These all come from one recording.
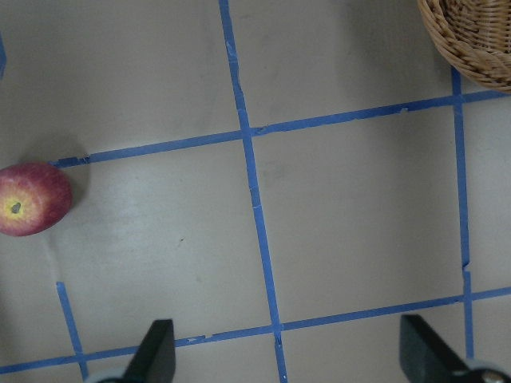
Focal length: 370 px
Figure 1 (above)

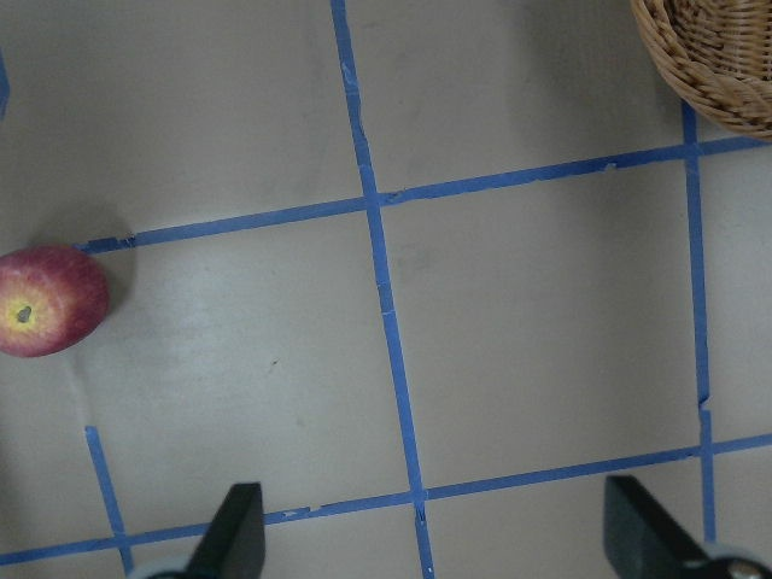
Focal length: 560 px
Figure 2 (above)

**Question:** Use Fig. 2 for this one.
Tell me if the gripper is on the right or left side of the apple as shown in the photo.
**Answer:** Right

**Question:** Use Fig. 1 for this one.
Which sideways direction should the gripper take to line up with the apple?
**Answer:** Left

